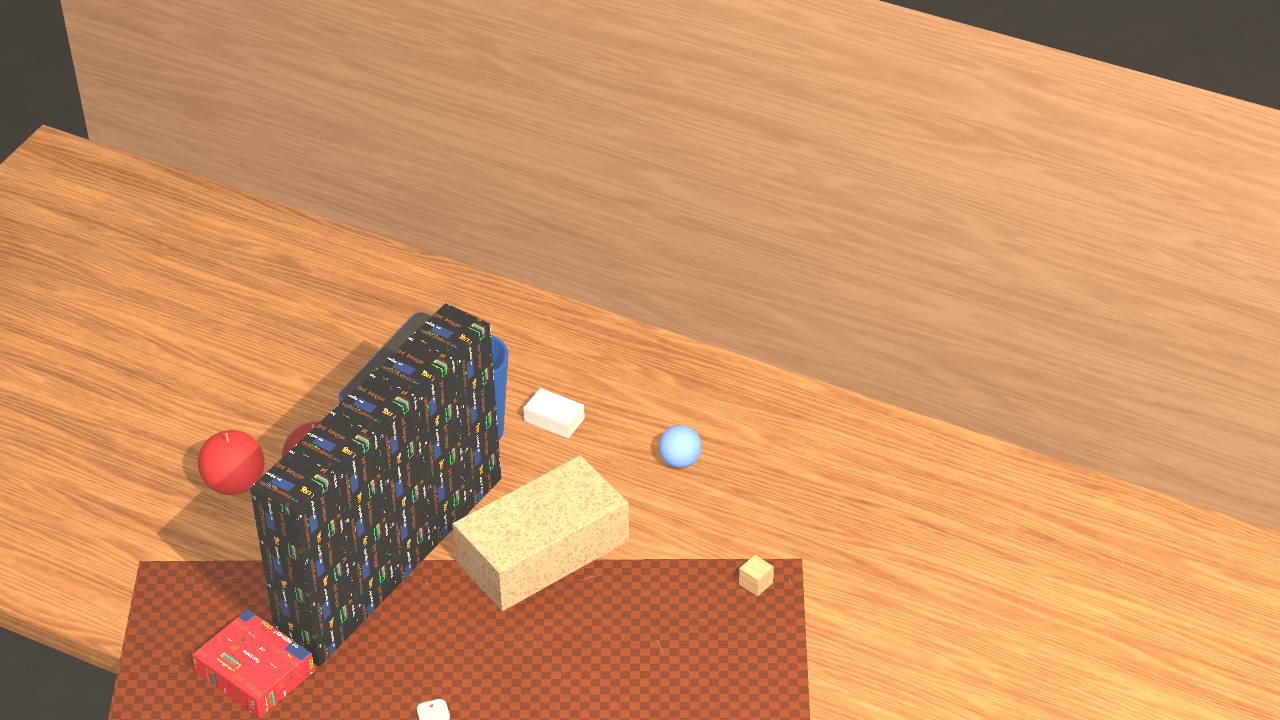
What's the distance to the box located at <379, 482> from the camera position? Roughly is fine.

Approximately 8 feet

what is distance of the ball located at <680, 446> to the camera
Roughly is fine.

Approximately 8 feet

how far away is the block located at <756, 575> from the camera in this shot
Roughly is fine.

Approximately 8 feet

What distance is there between the point at <399, 541> and the ball located at <680, 446>? Roughly is fine.

Approximately 1 foot

Is the point at <447, 517> nearer than 10 feet to the camera or not? Write 1 for yes and 0 for no.

1

In this picture, how far from the camera is the point at <399, 541>? Roughly is fine.

Approximately 8 feet

How far is the point at <399, 576> from me, looking through this camera? Roughly is fine.

Approximately 8 feet

From the camera, how far is the point at <479, 246>? Roughly is fine.

Approximately 10 feet

